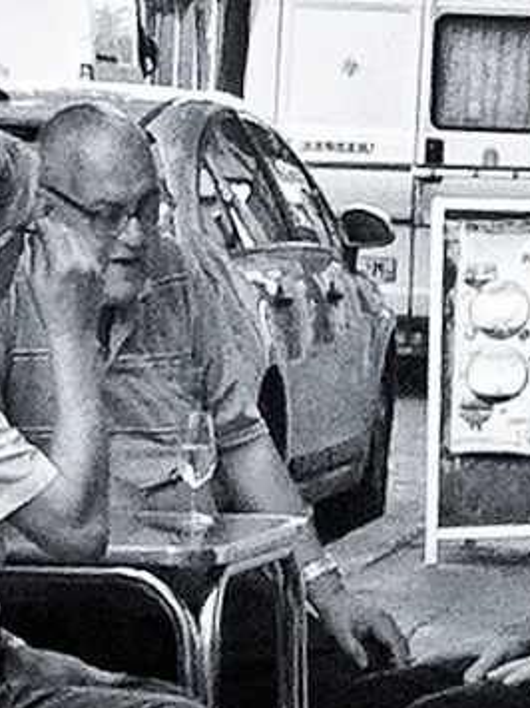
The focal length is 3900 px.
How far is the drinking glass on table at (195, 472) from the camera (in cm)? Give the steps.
Edge pixels: (196, 409), (196, 536)
Actual span ≈ 21.6 cm
Span in the image = 536 - 409 = 127 px
Depth = focal length · actual span / span in the image = 3900 · 21.6 / 127 = 663.3 cm
